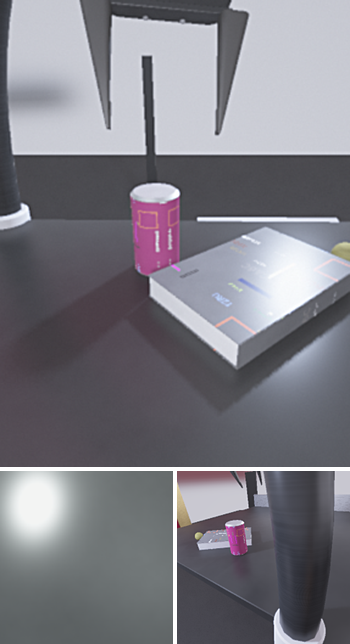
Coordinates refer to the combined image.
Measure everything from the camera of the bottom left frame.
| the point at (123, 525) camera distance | 46.1 centimetres |
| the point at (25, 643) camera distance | 36.6 centimetres |
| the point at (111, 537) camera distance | 44.9 centimetres |
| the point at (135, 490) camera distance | 48.9 centimetres |
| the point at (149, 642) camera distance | 40.0 centimetres |
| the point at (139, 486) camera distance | 49.3 centimetres |
